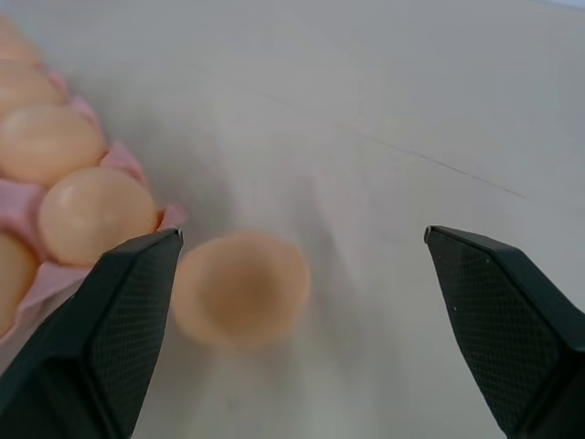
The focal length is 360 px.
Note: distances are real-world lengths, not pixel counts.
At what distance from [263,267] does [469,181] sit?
0.13 metres

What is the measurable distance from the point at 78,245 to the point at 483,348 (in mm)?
115

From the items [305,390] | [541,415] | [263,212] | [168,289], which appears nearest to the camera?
[541,415]

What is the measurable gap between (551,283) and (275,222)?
0.383ft

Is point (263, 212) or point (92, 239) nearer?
point (92, 239)

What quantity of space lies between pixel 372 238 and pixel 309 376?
6.9cm

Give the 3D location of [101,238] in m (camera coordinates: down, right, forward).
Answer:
(0.006, -0.059, 0.114)

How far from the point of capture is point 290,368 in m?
0.13

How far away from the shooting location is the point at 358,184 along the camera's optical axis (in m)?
0.19

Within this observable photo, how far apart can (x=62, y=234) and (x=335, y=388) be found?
0.10 metres

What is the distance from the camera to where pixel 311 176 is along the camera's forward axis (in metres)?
0.19

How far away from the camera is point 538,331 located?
0.06m

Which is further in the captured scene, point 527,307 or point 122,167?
point 122,167

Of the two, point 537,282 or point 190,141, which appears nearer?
point 537,282

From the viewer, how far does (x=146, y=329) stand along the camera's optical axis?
0.07m

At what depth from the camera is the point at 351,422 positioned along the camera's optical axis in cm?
11.8

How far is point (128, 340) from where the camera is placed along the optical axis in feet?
0.22

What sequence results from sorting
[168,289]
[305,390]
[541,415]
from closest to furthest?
[541,415] → [168,289] → [305,390]

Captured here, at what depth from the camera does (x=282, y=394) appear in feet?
0.40

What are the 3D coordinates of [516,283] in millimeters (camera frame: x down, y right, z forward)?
(12, 42, 66)

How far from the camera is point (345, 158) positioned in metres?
0.20

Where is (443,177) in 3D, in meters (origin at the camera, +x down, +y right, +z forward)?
(-0.023, 0.086, 0.197)
